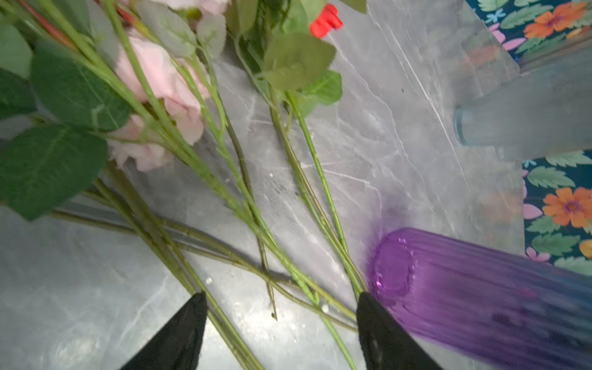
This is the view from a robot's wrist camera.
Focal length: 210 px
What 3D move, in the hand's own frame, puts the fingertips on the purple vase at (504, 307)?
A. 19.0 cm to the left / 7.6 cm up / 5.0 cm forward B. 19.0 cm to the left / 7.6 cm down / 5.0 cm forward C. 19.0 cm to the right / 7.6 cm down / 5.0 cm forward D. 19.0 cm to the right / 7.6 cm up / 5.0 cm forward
C
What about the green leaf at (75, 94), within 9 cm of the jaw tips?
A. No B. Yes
A
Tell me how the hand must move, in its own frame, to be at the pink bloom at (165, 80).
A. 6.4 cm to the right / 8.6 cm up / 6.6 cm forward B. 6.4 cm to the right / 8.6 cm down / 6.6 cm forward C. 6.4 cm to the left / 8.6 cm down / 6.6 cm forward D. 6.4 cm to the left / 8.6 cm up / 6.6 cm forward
D
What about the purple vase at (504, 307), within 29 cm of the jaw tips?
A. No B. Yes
B
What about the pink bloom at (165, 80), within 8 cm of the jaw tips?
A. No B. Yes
A
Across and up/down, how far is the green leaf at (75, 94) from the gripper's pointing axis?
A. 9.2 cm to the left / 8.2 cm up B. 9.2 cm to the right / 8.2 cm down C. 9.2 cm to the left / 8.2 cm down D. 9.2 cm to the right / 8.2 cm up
A
